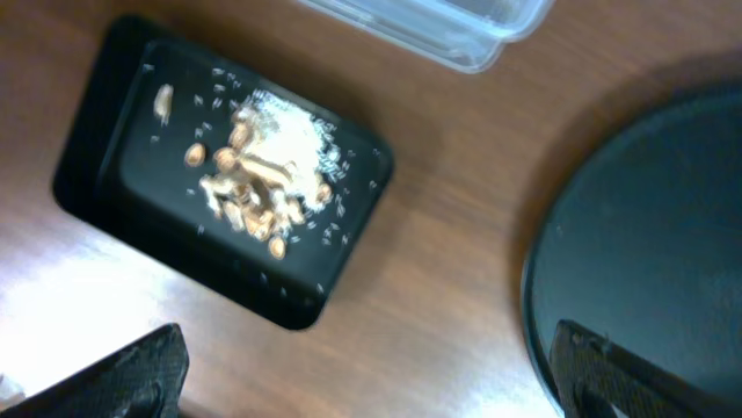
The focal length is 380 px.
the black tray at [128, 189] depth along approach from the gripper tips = 0.269 metres
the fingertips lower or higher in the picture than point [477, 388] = higher
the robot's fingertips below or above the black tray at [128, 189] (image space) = below
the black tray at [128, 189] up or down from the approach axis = down
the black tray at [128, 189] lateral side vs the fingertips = left
